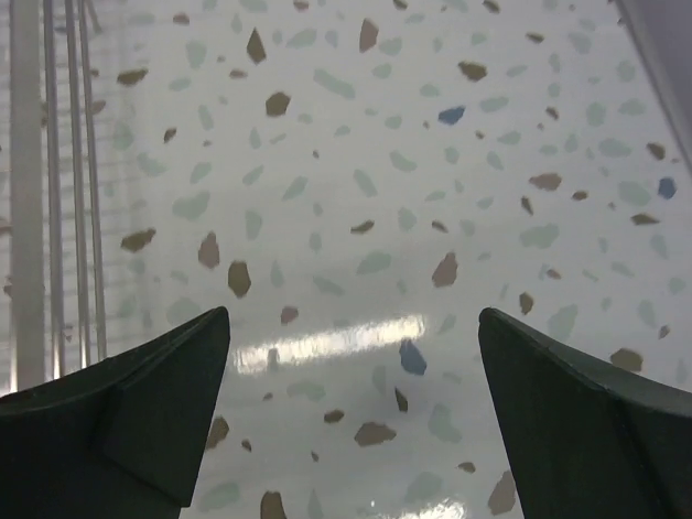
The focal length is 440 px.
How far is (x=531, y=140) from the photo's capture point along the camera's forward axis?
27.6 centimetres

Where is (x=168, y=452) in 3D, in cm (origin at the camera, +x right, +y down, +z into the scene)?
(-4.2, 4.5, 10.2)

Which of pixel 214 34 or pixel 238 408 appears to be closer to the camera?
pixel 238 408

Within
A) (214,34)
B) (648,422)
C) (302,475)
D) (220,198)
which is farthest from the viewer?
(214,34)

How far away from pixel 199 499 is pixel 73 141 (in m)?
0.211

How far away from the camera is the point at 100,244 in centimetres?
24.0

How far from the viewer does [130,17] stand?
0.282 metres

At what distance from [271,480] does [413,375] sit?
8.9 cm

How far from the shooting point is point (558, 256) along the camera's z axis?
0.255m

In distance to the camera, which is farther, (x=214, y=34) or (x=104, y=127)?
(x=214, y=34)

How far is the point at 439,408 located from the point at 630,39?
0.965 feet

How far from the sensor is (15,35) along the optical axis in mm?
149

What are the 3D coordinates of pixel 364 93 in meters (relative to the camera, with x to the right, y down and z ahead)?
(0.012, -0.106, 0.277)

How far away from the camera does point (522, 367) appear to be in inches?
4.27

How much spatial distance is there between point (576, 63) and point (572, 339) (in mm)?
192

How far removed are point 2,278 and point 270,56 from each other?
0.200 metres

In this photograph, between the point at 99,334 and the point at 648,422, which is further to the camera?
the point at 99,334

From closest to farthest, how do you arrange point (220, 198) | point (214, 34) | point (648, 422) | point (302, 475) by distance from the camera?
point (648, 422) → point (302, 475) → point (220, 198) → point (214, 34)

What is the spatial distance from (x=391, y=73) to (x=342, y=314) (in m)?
0.161

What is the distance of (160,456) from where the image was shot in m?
0.098

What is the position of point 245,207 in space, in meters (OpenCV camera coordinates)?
(-0.058, -0.030, 0.251)

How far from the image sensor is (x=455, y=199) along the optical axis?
0.261 m

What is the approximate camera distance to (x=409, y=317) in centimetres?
23.9
